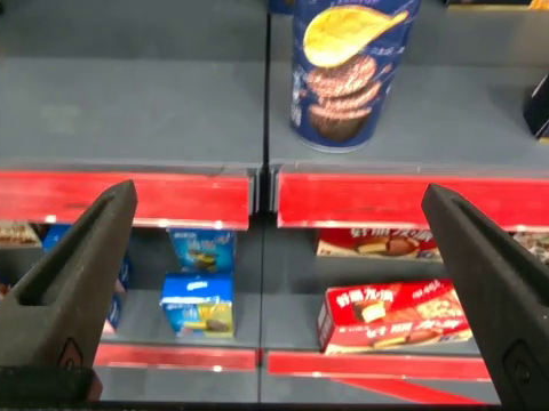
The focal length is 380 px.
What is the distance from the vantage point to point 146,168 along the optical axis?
0.923 feet

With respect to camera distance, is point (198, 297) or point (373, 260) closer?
point (198, 297)

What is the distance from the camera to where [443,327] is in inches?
21.84

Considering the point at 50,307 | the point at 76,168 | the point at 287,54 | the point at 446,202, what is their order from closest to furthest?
the point at 50,307
the point at 446,202
the point at 76,168
the point at 287,54

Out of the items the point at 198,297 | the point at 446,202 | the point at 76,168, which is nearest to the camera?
the point at 446,202

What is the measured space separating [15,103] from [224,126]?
7.17 inches

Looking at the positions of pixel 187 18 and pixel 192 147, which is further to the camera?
pixel 187 18

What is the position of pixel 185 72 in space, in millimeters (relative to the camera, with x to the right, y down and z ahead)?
(-84, -126, 354)

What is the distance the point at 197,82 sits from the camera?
0.344m

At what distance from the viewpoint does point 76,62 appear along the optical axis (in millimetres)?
353

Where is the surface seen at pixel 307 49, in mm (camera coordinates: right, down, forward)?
(21, -104, 251)

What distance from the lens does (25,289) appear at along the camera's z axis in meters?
0.077

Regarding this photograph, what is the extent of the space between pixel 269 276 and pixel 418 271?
0.266 meters

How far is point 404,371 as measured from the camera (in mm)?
612

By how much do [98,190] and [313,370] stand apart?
479 mm

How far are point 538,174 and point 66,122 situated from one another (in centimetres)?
36.3

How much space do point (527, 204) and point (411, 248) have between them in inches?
15.76

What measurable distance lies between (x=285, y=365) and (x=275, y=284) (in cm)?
13.2

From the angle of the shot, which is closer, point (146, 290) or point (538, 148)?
point (538, 148)

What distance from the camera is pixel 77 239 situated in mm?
92

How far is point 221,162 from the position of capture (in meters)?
0.285

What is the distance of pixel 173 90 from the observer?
1.099 feet

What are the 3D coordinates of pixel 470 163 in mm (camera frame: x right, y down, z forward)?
(145, -31, 286)
